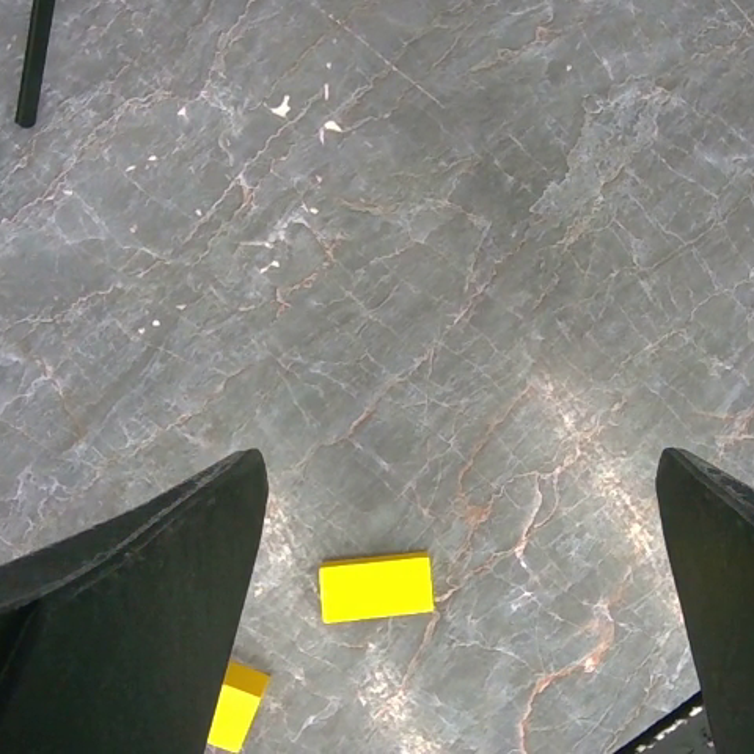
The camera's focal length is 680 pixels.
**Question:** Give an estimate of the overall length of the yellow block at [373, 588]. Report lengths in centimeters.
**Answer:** It measures roughly 4.9 cm.

